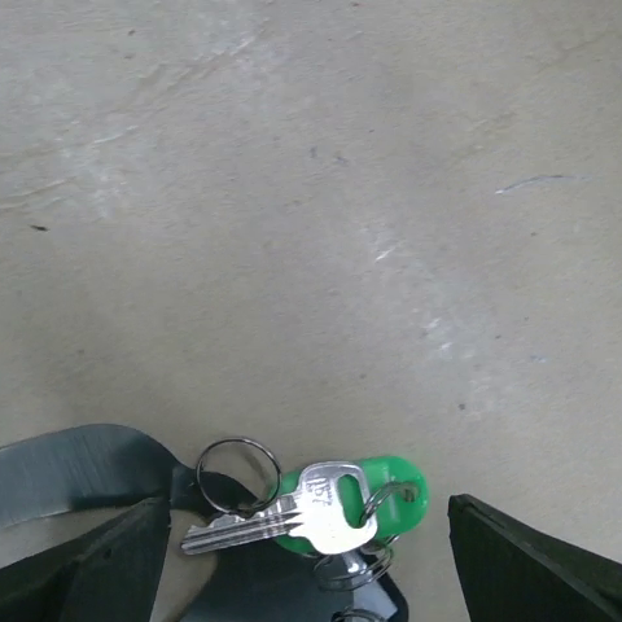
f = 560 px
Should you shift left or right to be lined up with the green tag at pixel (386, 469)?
right
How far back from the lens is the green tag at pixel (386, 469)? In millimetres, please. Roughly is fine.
155 mm
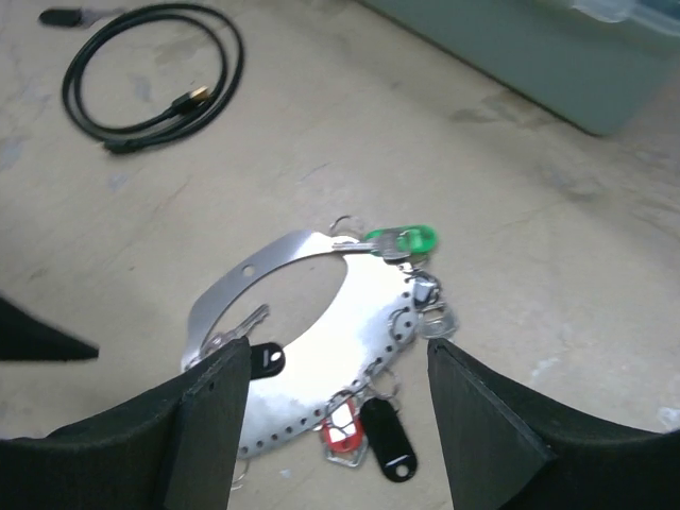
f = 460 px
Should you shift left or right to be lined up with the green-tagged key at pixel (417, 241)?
right
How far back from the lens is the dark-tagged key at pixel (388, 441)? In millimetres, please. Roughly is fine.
263 mm
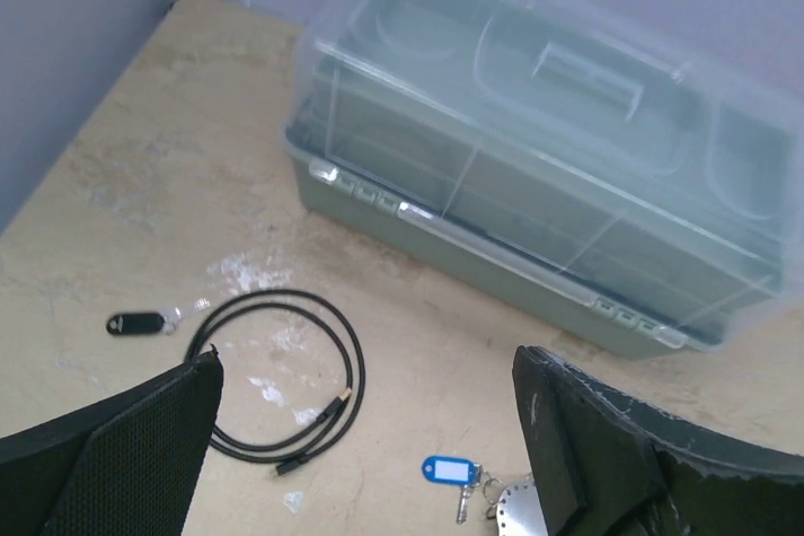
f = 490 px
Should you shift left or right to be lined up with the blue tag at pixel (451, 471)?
right
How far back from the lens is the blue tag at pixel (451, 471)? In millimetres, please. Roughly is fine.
433 mm
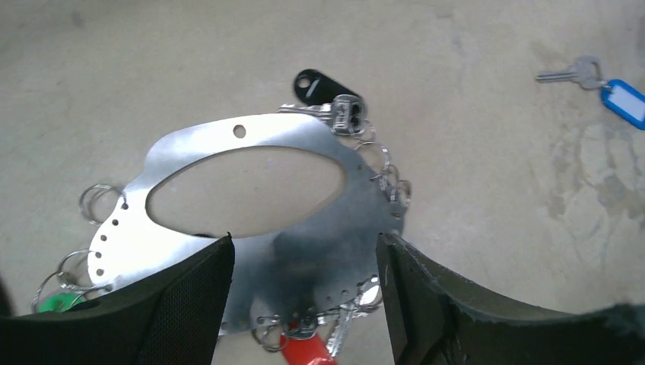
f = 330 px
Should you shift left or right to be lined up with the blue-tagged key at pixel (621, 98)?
right
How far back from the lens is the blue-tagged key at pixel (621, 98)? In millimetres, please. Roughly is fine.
232 mm
